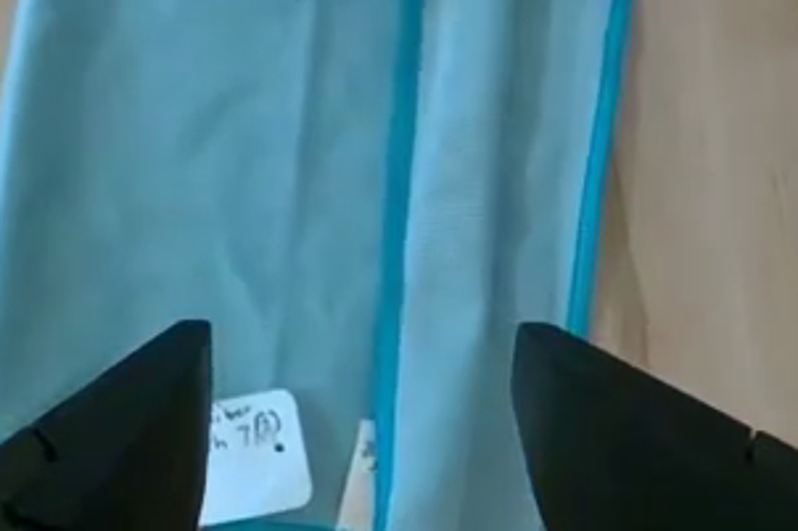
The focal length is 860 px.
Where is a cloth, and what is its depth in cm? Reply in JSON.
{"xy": [313, 67], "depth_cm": 27.7}
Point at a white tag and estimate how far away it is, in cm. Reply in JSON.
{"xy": [254, 463], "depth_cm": 26.2}
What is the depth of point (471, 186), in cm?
27.5
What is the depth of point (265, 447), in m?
0.26
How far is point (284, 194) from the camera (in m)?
0.27
